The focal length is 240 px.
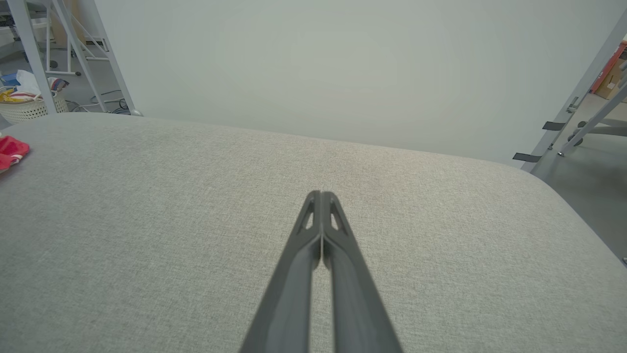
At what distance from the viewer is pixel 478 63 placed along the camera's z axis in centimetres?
50.6

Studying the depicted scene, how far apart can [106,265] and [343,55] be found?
1.824 ft

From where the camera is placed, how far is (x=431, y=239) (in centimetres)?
27.4

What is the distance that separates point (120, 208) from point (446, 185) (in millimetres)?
436

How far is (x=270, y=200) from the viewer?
30.1cm

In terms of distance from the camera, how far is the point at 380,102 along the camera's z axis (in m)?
0.597

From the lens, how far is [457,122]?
1.934 ft

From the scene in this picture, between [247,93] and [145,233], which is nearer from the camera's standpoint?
[145,233]

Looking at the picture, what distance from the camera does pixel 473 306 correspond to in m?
0.217

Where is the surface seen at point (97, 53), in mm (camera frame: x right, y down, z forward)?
(-2042, -1150, 2179)

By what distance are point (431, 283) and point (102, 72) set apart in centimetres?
257.4

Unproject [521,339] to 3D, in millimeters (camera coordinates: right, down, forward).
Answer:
(180, 142, 197)

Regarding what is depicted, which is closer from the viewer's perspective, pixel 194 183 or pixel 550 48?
pixel 194 183

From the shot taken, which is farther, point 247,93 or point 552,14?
point 247,93

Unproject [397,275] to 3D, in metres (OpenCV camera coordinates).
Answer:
(0.083, 0.099, 0.234)

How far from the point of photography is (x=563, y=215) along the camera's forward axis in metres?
0.337

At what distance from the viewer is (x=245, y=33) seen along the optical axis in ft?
1.843

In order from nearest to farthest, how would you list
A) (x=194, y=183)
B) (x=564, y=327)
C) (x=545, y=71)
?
1. (x=564, y=327)
2. (x=194, y=183)
3. (x=545, y=71)

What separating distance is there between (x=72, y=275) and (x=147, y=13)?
2.115 ft

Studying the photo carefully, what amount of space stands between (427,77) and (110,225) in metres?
0.627

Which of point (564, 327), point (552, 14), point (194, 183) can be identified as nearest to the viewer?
point (564, 327)

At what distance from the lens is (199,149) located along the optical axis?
1.258 feet

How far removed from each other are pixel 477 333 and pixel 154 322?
27.2 cm
